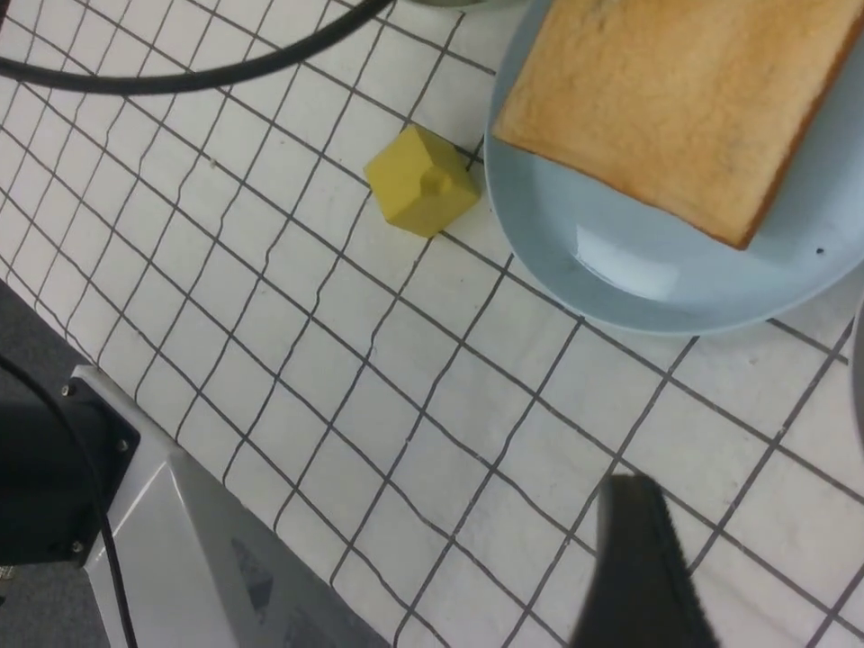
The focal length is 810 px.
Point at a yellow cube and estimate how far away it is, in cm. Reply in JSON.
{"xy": [425, 190], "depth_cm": 37.8}
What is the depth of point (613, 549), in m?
0.09
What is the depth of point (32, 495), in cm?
46.1
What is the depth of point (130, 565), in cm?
50.3
